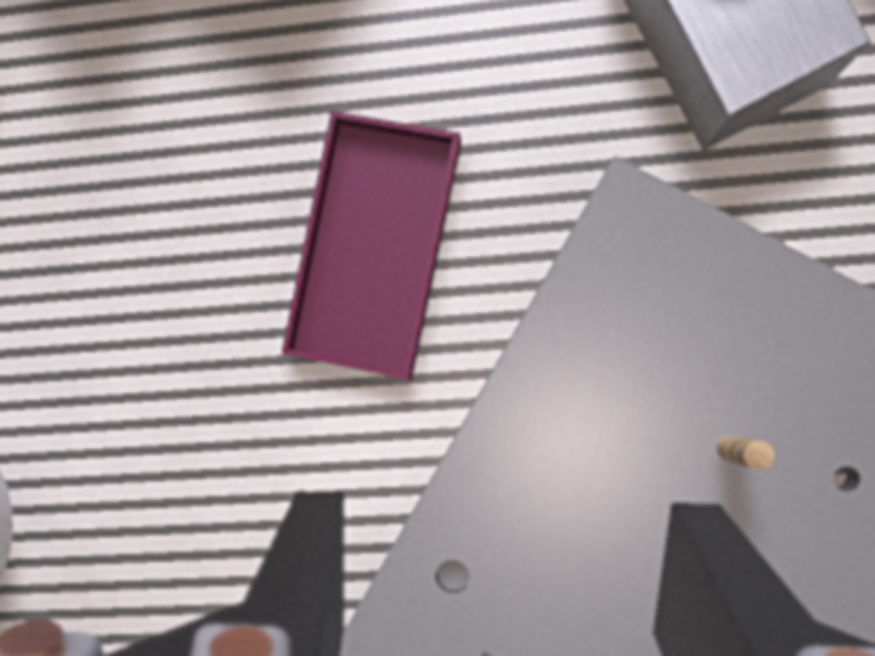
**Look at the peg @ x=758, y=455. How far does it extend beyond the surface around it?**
3.1 centimetres

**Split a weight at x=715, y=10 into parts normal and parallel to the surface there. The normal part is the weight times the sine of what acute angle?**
90 degrees

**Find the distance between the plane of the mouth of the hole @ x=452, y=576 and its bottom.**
0.6 centimetres

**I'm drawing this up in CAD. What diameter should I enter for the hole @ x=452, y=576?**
0.9 centimetres

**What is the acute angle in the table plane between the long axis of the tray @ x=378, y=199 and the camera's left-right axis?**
78 degrees

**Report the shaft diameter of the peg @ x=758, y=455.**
0.7 centimetres

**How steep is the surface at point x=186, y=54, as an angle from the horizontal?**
0 degrees

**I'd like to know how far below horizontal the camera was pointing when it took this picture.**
83 degrees

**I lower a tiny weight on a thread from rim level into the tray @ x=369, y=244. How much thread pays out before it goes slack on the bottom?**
0.8 centimetres

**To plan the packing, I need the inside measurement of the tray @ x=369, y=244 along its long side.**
6.6 centimetres

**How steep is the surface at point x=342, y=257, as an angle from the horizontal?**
0 degrees

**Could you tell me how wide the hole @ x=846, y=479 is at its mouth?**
0.7 centimetres

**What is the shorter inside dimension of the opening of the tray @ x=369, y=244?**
3.4 centimetres

